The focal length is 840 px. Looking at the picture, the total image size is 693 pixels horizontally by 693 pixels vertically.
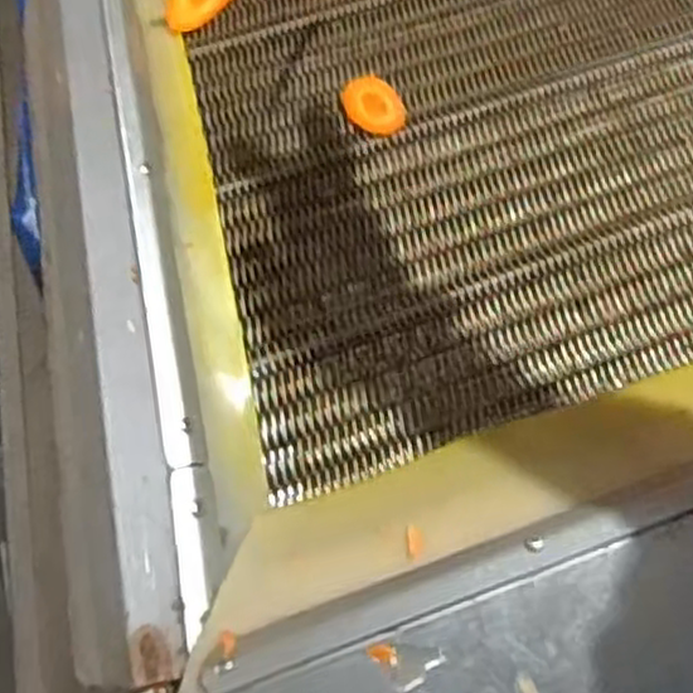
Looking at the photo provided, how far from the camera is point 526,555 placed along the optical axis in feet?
1.28

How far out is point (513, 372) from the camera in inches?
18.36

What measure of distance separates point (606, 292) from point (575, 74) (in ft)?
0.51

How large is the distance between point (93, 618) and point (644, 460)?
26.2cm

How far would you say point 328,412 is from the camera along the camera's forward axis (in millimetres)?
471

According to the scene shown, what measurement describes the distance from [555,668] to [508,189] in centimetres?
25.9

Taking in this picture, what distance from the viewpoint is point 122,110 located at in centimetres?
52.5

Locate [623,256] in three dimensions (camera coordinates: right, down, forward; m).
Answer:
(0.164, -0.053, 0.476)

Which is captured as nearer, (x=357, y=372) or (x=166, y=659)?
(x=166, y=659)

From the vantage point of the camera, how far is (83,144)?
50.1 centimetres

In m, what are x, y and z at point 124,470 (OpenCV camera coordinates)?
(-0.102, 0.053, 0.434)

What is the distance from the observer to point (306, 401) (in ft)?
1.56

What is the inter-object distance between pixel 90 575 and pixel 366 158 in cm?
26.8

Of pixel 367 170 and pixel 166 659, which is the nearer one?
pixel 166 659

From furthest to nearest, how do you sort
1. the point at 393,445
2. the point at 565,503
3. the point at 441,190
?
the point at 441,190 → the point at 393,445 → the point at 565,503

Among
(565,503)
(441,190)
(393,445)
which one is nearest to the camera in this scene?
(565,503)

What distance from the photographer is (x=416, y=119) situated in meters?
0.52

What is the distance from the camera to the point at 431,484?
1.403ft

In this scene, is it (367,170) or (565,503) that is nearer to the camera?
(565,503)

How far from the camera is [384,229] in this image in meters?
0.50

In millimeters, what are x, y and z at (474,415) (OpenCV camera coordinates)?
(71, 34, 460)

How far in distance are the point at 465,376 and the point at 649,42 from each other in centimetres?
26.0

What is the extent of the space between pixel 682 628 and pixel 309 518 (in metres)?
0.18
